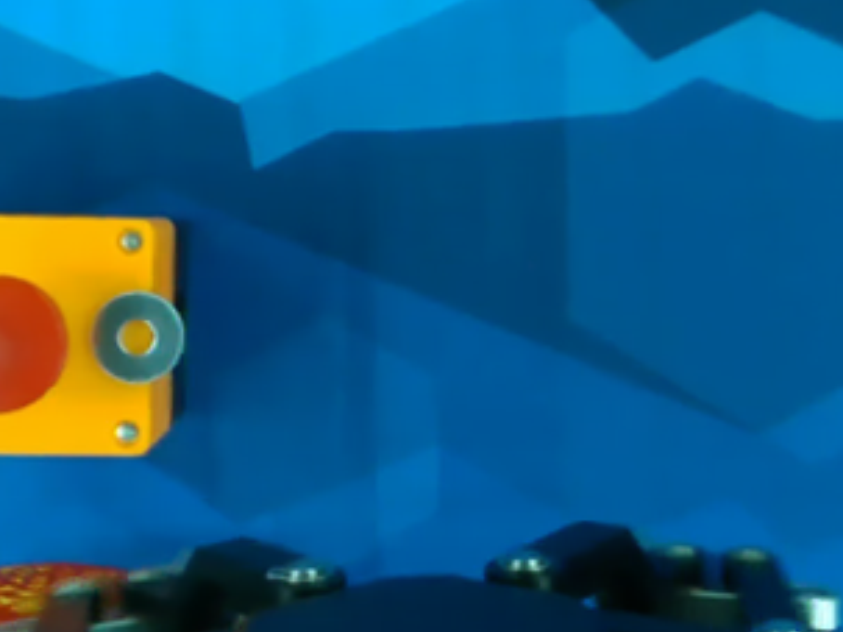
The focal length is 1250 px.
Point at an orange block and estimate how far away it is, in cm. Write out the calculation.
Pixel: (37, 321)
Opposite edges: (37, 218), (37, 455)
Size in pixels = 455 - 218 = 237 px
Real size ~ 7.2 cm
Distance = focal length * real size / size in pixels = 1250 * 7.2 / 237 = 38.0 cm
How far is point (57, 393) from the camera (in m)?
0.381
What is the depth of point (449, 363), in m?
0.447
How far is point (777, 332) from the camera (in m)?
0.447
